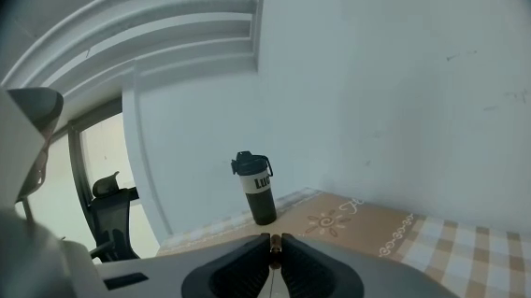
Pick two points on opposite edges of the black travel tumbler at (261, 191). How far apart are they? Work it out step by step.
Real size ≈ 21.9 cm
Edge pixels: (244, 150), (274, 220)
Apparent size = √((274 - 244)² + (220 - 150)²) = 76 px
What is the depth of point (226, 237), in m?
0.36
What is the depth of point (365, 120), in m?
0.35
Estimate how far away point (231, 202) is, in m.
1.00
